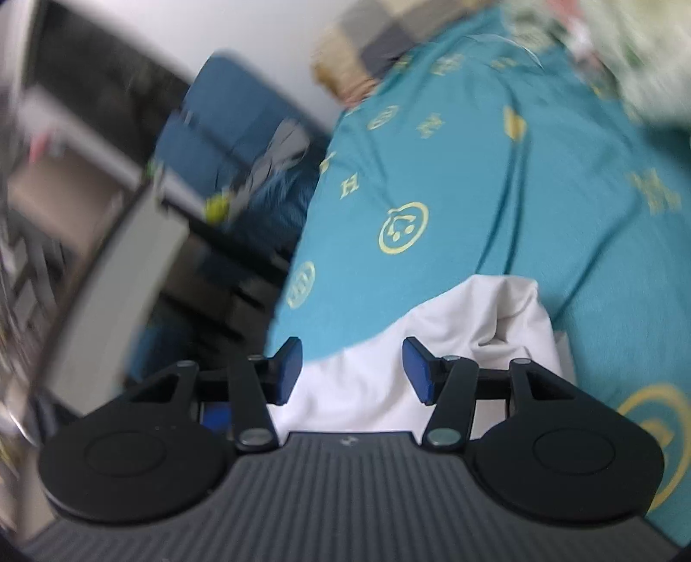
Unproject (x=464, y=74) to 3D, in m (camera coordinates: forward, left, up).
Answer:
(0.468, -0.200, 0.341)

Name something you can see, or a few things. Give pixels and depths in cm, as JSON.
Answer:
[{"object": "checked pillow", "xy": [367, 48], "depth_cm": 73.6}]

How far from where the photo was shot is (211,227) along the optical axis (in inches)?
33.78

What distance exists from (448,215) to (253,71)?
1.17 metres

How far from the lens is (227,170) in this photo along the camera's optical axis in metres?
1.31

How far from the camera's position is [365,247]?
42.4cm

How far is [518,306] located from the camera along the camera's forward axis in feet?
0.55

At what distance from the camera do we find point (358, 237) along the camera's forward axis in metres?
0.45

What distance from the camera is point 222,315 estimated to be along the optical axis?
179.4 cm

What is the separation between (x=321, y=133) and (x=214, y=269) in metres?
0.73

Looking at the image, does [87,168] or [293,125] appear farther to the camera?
[87,168]

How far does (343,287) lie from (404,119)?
34.4 centimetres

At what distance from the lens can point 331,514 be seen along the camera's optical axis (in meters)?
0.04

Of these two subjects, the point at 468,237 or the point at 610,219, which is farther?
the point at 468,237

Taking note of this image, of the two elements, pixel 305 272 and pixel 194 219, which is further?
pixel 194 219

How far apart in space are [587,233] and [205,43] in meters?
1.42

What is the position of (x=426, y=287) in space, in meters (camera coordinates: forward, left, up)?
(0.304, -0.073, -0.019)

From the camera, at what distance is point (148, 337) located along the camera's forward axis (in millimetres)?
1555
